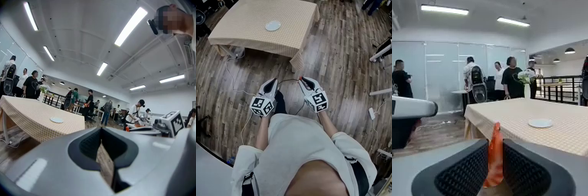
The estimated depth of point (455, 139) from the camera is 2.13 metres.
Seen from the camera, of point (428, 131) and point (445, 143) the further one is point (428, 131).
Between point (570, 106) and point (558, 2), the one that comes first in depth is point (570, 106).
